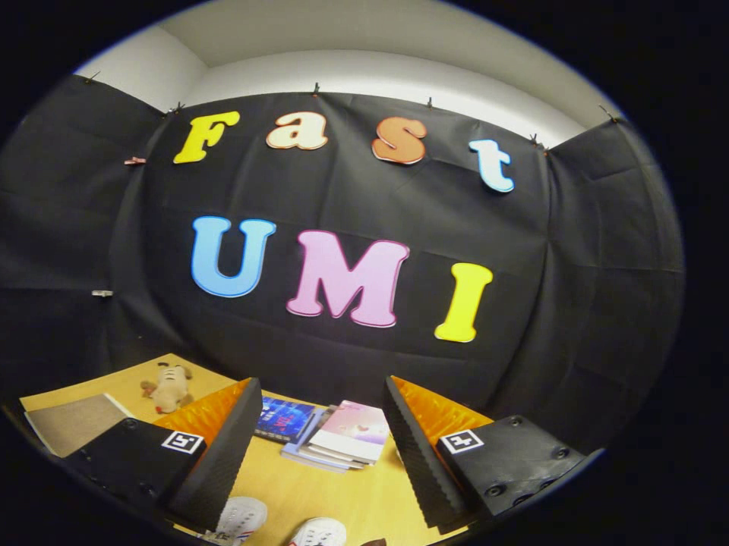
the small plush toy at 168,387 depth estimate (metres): 0.460
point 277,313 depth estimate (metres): 0.791
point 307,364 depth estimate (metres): 0.781
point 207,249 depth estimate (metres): 0.804
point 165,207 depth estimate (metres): 0.820
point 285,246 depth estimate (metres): 0.805
